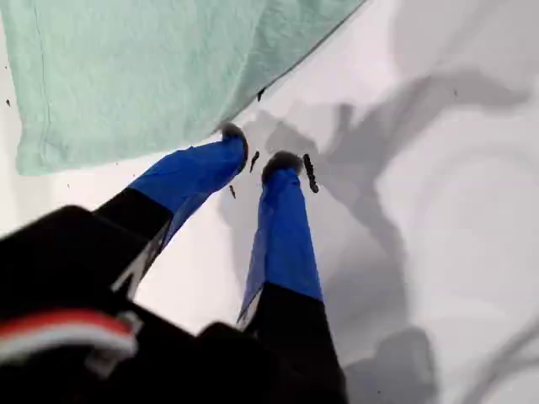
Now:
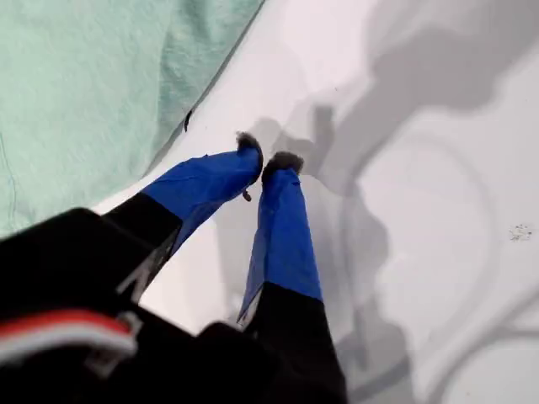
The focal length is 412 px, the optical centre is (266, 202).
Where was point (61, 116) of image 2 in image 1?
[116, 53]
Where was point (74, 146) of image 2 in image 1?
[125, 89]
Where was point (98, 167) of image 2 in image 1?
[148, 119]
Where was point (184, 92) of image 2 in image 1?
[272, 64]
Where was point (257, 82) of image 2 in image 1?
[355, 69]
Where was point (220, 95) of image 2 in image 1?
[307, 74]
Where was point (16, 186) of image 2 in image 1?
[51, 116]
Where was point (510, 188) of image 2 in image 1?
out of view
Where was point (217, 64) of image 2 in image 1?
[317, 40]
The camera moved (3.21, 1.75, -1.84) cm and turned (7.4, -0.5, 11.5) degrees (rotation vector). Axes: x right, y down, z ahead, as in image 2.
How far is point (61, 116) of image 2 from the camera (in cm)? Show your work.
Same point in image 1: (116, 53)
Lens distortion: small
Without the rotation = (116, 53) rotated by (-7.4, 0.5, -11.5) degrees = (104, 142)
Disparity in x = 104 - 61 = 43 px
Pixels from centre = 104 - 266 = -162 px
Depth = (focal length * move right - pixels from centre * move ahead) / disparity = (412 * 3.21 - (-162) * (-1.84)) / 43 = (1322.52 - 298.08) / 43 = 1024.44 / 43 = 23.8 cm
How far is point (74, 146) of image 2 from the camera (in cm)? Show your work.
Same point in image 1: (125, 89)
Lens distortion: small
Without the rotation = (125, 89) rotated by (-7.4, 0.5, -11.5) degrees = (118, 173)
Disparity in x = 118 - 74 = 44 px
Pixels from centre = 118 - 266 = -148 px
Depth = (focal length * move right - pixels from centre * move ahead) / disparity = (412 * 3.21 - (-148) * (-1.84)) / 44 = (1322.52 - 272.32) / 44 = 1050.2 / 44 = 23.9 cm
